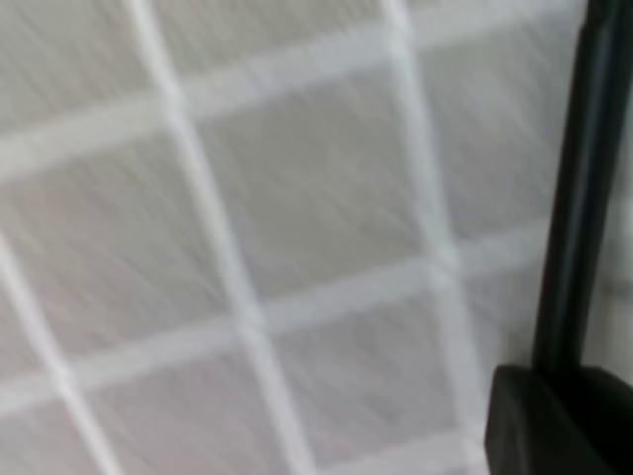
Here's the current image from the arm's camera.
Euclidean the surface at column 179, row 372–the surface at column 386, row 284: 6.1 cm
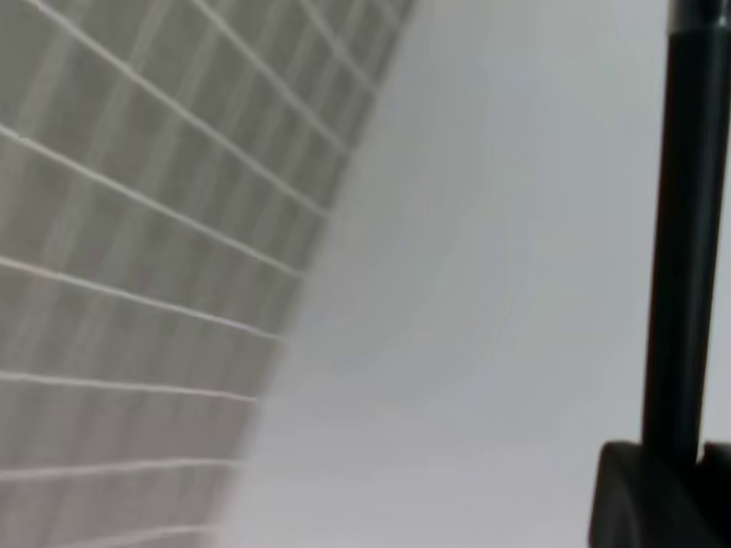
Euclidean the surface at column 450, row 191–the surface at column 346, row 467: 19.9 cm
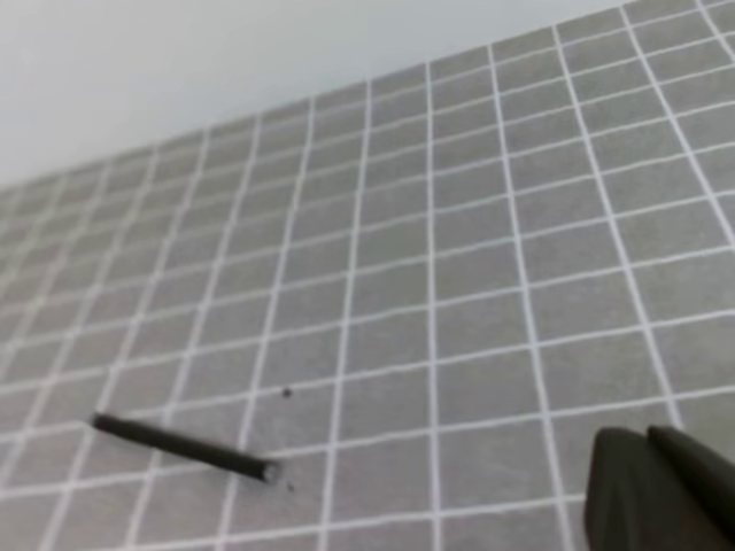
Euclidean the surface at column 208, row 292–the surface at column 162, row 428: 10.7 cm
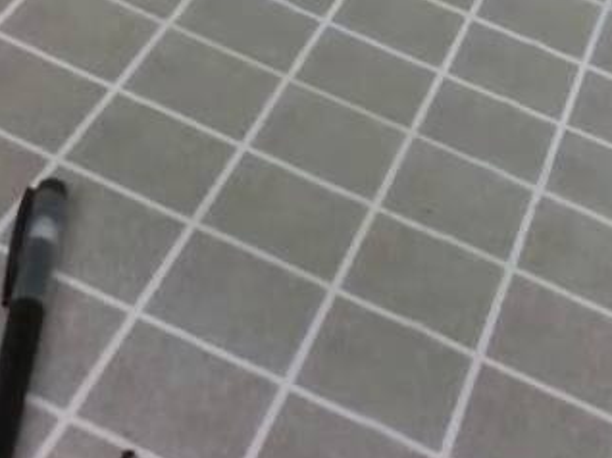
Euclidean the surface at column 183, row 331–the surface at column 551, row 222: 16.7 cm
